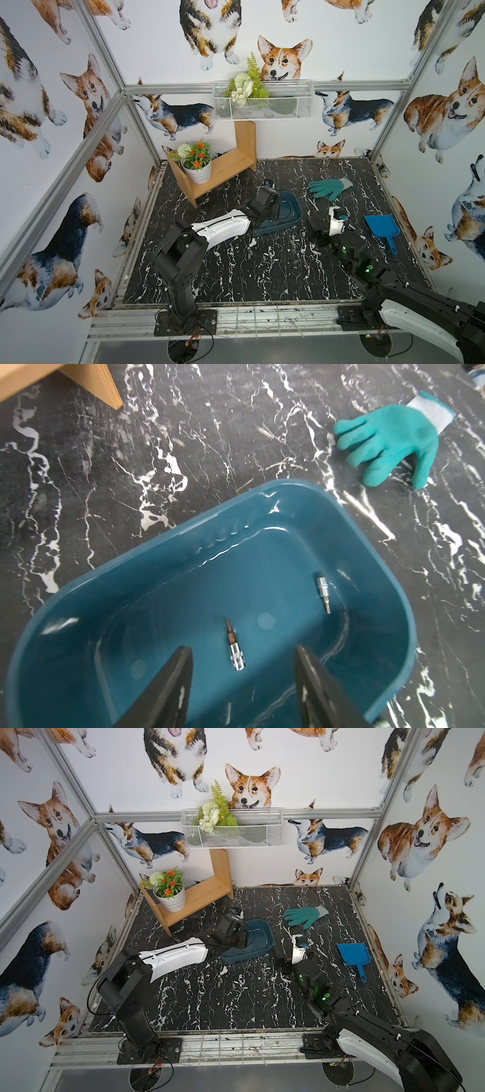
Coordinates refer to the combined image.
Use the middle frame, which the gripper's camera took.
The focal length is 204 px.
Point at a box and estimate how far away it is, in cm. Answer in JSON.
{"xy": [292, 511], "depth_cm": 20.3}
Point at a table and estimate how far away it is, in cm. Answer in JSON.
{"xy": [85, 459], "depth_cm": 23.0}
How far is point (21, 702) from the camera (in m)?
0.108
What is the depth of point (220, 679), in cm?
17.7
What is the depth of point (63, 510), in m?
0.208
